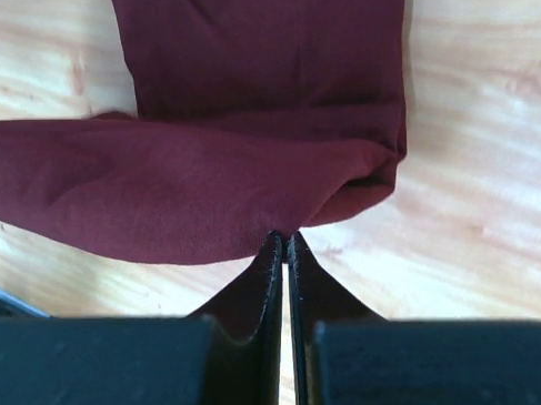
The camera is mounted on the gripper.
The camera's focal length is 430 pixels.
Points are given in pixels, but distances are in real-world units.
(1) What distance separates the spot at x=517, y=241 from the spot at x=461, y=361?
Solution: 11.7in
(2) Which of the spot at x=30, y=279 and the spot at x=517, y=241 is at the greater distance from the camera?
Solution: The spot at x=30, y=279
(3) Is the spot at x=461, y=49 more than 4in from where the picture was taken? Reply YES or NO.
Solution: YES
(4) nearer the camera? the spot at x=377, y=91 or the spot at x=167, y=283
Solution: The spot at x=377, y=91
